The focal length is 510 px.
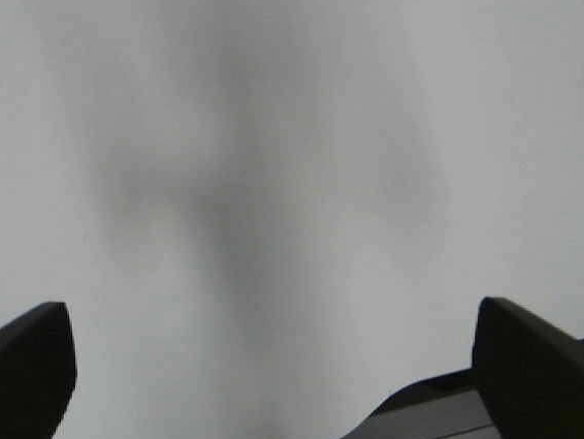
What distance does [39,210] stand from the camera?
0.224m

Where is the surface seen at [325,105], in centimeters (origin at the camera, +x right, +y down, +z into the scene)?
(1.5, -5.2, 23.4)

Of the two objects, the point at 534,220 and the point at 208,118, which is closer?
the point at 208,118

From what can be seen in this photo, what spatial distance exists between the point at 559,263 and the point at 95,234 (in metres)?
0.229

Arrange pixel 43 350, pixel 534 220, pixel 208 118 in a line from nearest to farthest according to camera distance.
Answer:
pixel 43 350, pixel 208 118, pixel 534 220

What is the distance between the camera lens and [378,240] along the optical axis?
0.249 m

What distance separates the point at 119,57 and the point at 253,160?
0.073 metres

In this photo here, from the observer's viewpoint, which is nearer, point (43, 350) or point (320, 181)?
point (43, 350)

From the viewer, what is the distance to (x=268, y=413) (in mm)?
256

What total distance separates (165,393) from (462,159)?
0.596 feet

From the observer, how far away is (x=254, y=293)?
244mm

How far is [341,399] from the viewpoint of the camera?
0.260 m

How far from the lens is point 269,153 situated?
235mm

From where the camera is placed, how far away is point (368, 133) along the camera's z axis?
23.9 centimetres

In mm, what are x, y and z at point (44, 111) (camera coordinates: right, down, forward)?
(-107, -47, 218)

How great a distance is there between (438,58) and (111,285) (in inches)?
7.25

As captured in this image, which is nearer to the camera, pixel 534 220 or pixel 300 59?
pixel 300 59

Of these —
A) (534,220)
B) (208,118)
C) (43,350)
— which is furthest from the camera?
(534,220)

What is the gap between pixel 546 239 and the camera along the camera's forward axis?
26.3cm

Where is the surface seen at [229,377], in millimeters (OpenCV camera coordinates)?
(-30, 77, 250)

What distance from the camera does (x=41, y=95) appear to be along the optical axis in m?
0.217

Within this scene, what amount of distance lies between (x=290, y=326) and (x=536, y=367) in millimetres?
159

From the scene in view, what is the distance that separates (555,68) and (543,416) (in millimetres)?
203
